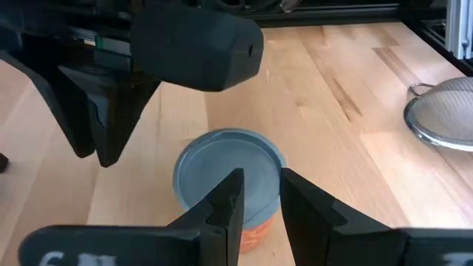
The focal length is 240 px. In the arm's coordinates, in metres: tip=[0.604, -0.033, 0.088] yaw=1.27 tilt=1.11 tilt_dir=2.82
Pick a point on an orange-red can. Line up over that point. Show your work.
Orange-red can: at (222, 166)
Where the gripper would land: (257, 194)
Offset right in the image ≈ -0.019 m
Offset up in the image ≈ 0.016 m
Image right, in the arm's axes = (cos(yaw), sin(yaw)) = (cos(1.27), sin(1.27)) = (0.296, 0.955)
Image up, in the arm's axes = (-sin(yaw), cos(yaw)) = (-0.955, 0.296)
Move = offset right × image right + offset up × image up = -0.019 × (0.296, 0.955) + 0.016 × (-0.955, 0.296) = (-0.021, -0.013) m
Target = tip + move = (0.604, -0.033) + (-0.021, -0.013) = (0.583, -0.046) m
Distance to move = √((-0.021)² + (-0.013)²) = 0.025 m
Lined up to begin with (within 0.02 m)? 0.025 ≥ 0.02, so no
